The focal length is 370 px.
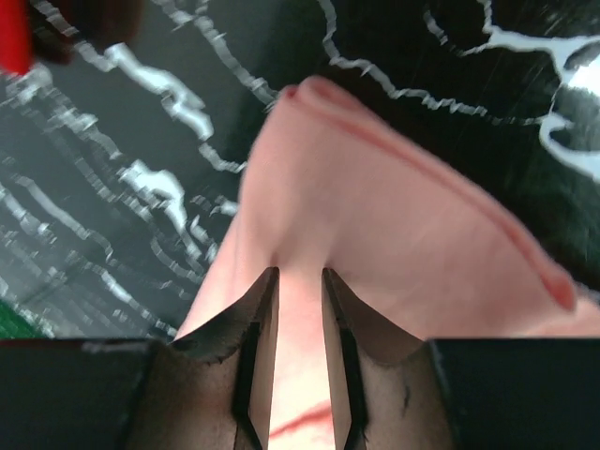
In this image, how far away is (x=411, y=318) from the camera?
0.449ft

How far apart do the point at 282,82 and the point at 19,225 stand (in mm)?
275

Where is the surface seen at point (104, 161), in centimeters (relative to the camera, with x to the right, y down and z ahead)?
(-10.2, -3.5, 18.7)

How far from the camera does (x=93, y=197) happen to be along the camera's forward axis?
0.210m

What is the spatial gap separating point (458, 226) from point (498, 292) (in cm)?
2.5

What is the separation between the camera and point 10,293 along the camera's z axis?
40.1cm

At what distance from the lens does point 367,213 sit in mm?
123

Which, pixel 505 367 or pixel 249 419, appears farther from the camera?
pixel 249 419

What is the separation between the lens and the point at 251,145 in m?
0.138

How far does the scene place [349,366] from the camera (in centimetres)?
7.7

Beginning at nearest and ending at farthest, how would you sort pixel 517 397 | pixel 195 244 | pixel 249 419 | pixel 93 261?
pixel 517 397 → pixel 249 419 → pixel 195 244 → pixel 93 261

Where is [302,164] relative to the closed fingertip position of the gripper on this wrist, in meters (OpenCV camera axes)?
(0.001, -0.042, -0.022)

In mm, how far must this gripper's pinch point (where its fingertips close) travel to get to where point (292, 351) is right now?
56

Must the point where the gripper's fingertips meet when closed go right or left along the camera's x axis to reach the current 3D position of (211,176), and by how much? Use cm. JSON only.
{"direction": "left", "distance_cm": 3.8}

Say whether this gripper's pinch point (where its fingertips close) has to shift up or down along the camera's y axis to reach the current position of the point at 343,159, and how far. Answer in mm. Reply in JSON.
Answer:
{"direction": "up", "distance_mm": 42}

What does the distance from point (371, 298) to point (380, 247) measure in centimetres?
2.5

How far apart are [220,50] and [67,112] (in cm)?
10.4

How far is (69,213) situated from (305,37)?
203 millimetres

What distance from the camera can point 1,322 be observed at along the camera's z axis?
0.483 metres

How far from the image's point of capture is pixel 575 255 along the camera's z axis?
0.351 feet

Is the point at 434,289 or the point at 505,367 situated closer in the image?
the point at 505,367

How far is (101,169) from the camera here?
7.54 inches

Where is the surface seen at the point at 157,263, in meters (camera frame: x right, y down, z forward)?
(-0.087, 0.021, 0.219)

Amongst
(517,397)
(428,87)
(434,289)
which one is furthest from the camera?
(434,289)

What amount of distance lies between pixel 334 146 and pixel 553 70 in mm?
60

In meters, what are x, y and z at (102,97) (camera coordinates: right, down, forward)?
(-0.089, -0.058, 0.161)

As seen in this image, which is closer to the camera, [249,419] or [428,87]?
[249,419]
